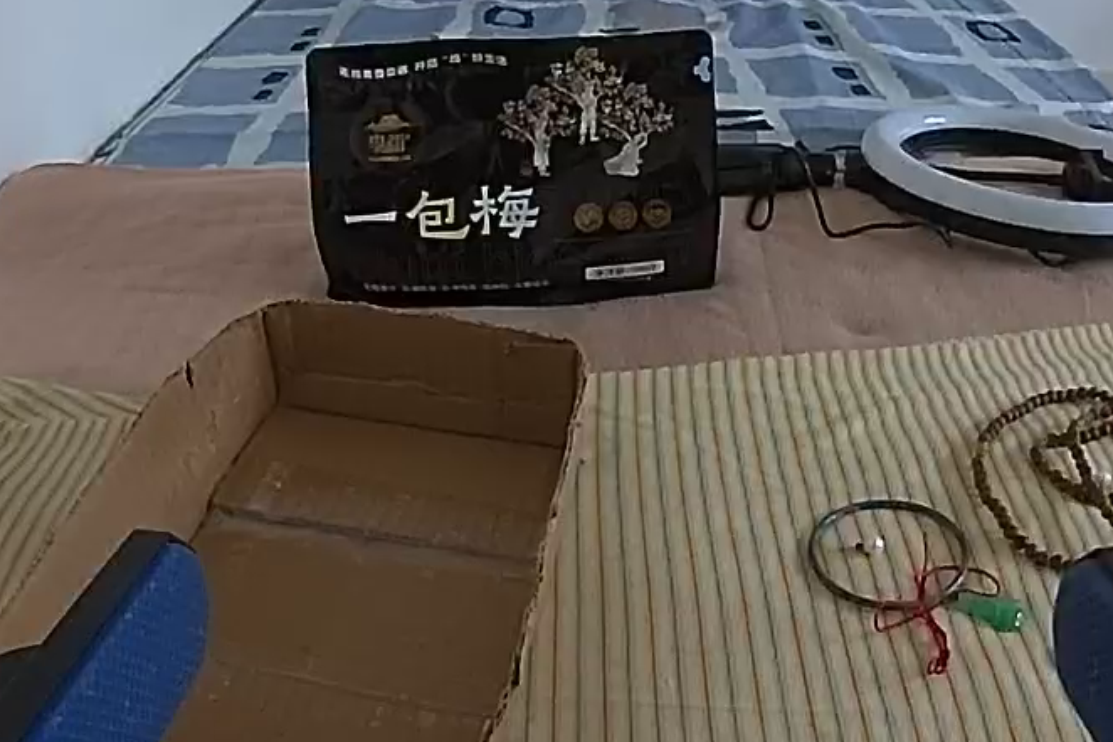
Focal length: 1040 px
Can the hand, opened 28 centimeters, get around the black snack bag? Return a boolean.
true
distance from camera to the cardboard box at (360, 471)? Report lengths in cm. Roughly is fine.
46
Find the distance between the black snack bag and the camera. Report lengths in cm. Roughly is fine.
59
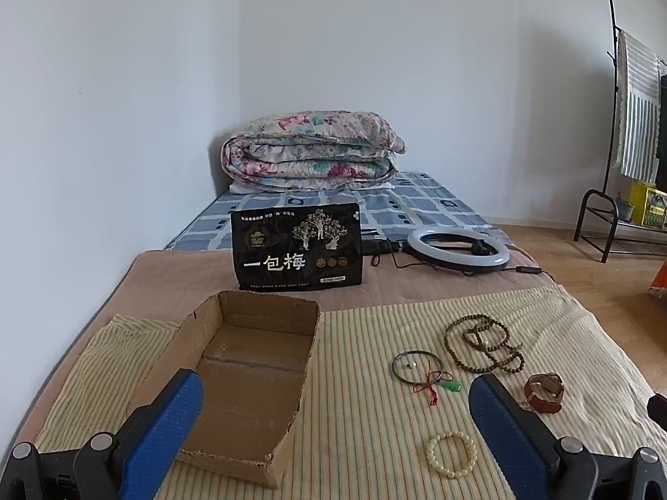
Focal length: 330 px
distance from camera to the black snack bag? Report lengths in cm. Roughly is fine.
58
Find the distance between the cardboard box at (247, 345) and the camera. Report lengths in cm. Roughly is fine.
45
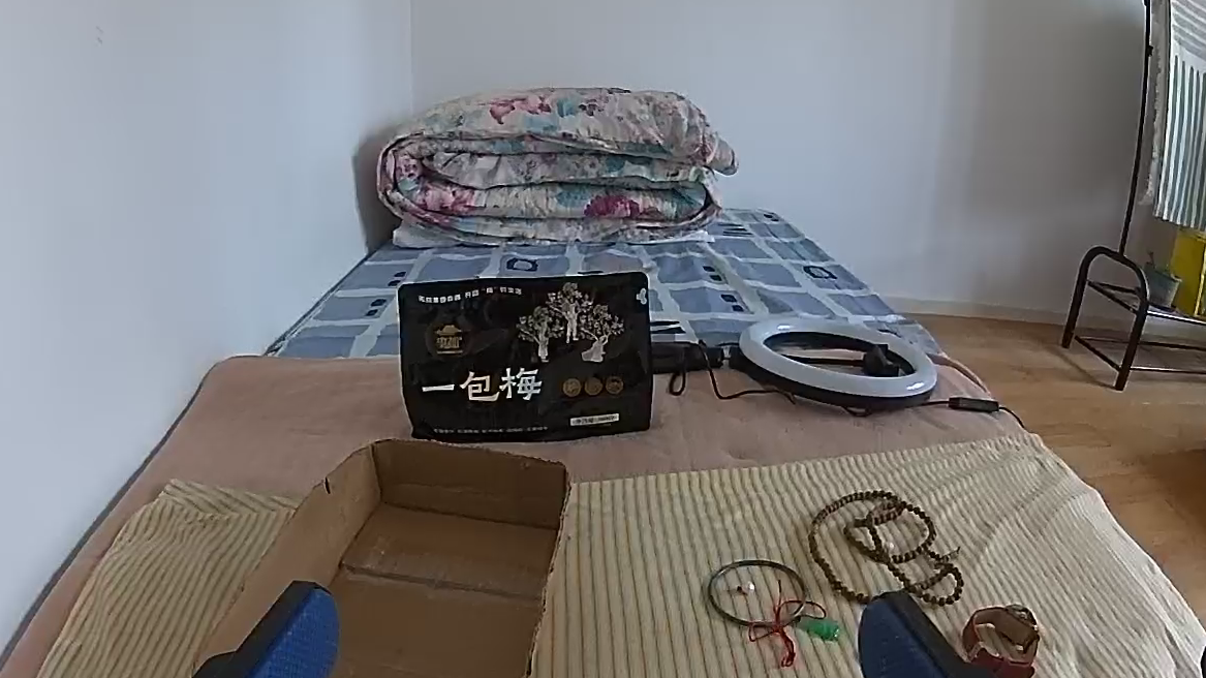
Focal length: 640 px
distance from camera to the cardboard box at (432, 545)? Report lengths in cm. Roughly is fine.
46
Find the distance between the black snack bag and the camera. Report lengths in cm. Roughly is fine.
59
